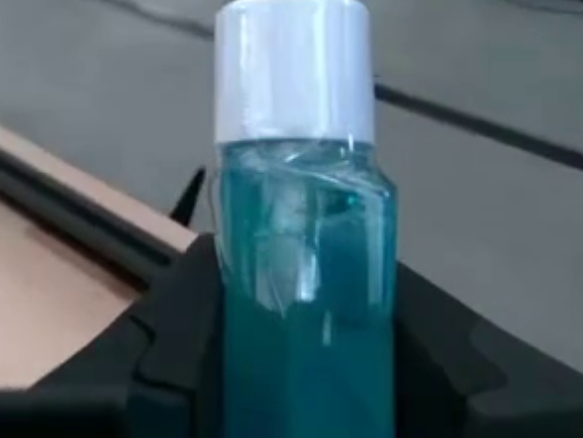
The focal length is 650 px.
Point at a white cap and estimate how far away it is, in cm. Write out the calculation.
Position in the image: (290, 32)
Opposite edges: (214, 67), (368, 65)
Span in pixels = √((368 − 214)² + (67 − 65)²) = 154 px
Actual span ≈ 2.4 cm
Distance from the camera = focal length × actual span / span in pixels = 650 × 2.4 / 154 = 10.1 cm
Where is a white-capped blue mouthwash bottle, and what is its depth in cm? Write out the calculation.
Position in the image: (308, 215)
Opposite edges: (218, 249), (395, 248)
Span in pixels = √((395 − 218)² + (249 − 248)²) = 177 px
Actual span ≈ 2.4 cm
Distance from the camera = focal length × actual span / span in pixels = 650 × 2.4 / 177 = 8.8 cm
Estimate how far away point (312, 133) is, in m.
0.092
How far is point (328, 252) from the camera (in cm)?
8.2
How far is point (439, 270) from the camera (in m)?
1.375
